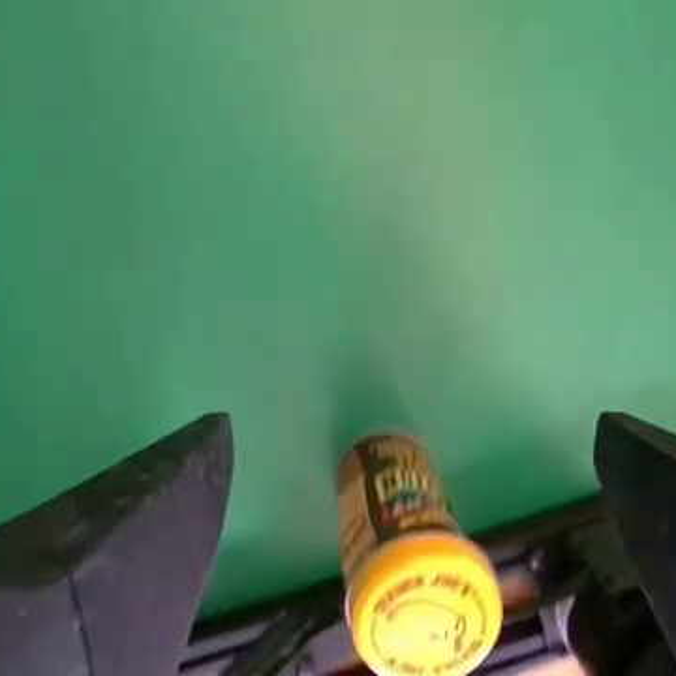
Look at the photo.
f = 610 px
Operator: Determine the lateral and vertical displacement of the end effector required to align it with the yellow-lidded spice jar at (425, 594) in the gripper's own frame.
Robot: Go 0.8 cm to the right and 8.8 cm down.
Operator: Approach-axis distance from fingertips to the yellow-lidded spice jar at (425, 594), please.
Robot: Estimated 5.6 cm.
